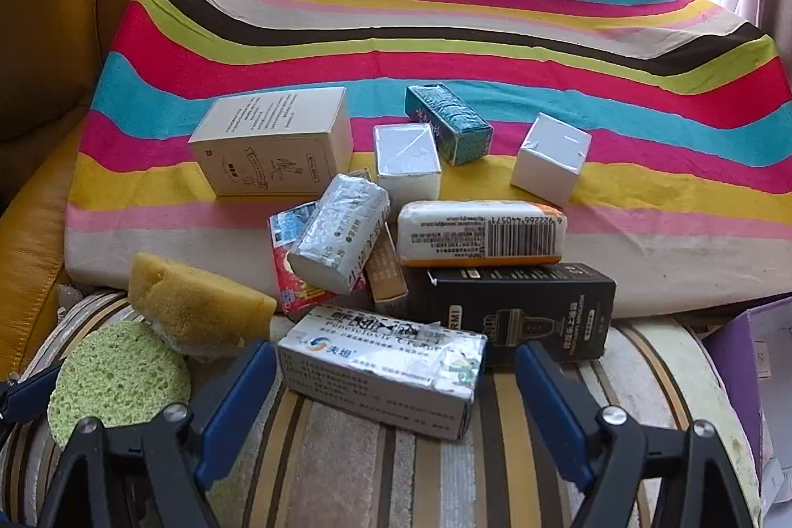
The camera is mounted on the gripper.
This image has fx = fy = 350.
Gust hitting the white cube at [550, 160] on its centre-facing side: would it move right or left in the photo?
Right.
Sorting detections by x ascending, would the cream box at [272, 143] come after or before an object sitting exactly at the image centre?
Before.
